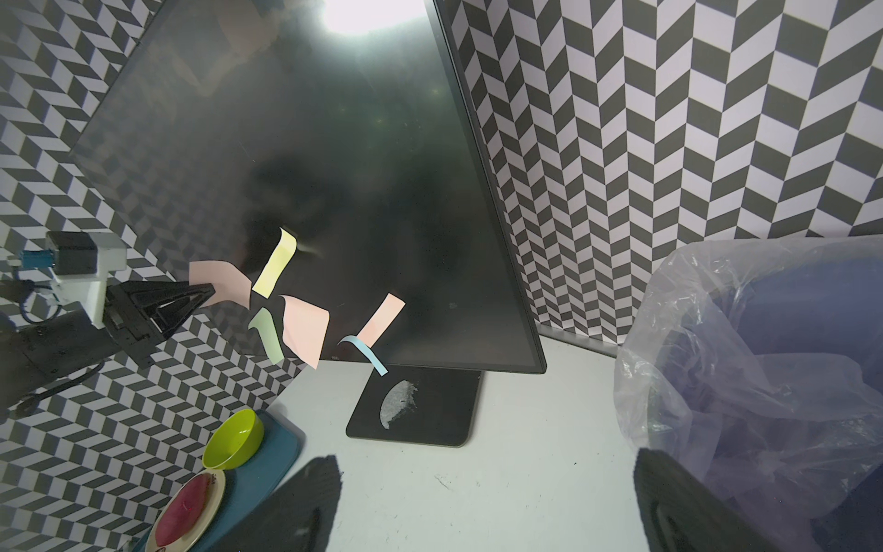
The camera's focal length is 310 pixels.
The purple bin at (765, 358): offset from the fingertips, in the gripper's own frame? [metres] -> 0.203 m right, then 0.044 m down, then 0.106 m forward.
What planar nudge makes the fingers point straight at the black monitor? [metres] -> 0.102 m left, then 0.065 m up.
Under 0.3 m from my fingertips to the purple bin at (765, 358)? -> Yes.
